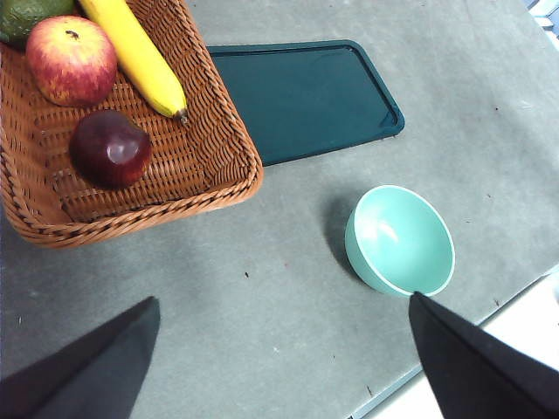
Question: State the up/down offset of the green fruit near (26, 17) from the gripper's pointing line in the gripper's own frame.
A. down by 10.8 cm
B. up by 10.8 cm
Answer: B

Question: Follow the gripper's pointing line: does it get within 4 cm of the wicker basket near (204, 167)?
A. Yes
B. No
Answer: B

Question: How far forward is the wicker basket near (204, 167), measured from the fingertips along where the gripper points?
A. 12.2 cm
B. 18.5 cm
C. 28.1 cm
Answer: C

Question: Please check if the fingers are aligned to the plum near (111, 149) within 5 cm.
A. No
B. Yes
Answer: A

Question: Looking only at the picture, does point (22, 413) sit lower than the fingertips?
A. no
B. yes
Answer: B

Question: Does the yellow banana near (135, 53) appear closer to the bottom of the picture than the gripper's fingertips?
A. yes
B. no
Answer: B

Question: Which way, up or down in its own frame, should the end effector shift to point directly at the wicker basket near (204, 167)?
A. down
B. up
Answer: A

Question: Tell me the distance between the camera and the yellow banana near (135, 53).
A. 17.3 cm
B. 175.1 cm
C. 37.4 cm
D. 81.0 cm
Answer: C

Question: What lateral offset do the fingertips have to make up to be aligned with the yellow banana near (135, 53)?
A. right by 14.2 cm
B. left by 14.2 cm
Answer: B

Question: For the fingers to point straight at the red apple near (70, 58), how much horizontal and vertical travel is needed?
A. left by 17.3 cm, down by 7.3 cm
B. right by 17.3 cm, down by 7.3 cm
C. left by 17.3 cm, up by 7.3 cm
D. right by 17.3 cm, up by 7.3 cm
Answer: C

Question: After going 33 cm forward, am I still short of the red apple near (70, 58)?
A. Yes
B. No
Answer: B

